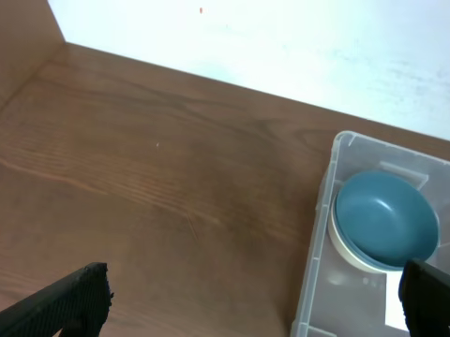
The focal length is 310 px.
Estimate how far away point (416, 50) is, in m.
0.554
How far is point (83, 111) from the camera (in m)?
0.639
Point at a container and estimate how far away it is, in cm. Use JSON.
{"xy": [350, 304], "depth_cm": 49.4}
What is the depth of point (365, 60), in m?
0.597
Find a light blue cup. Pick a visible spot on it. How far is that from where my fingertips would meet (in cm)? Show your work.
Where the fingertips would meet: at (245, 276), depth ~ 9.5 cm
Light blue cup: at (384, 230), depth ~ 53.0 cm
Forward = object depth - fingertip depth = 53.0 - 9.5 = 43.5 cm
Right of the fingertips ~ 24.0 cm
Down from the fingertips ~ 7.5 cm
Straight-line distance = sqrt(forward**2 + right**2 + down**2) = sqrt(43.5**2 + 24.0**2 + 7.5**2) = 50.2 cm
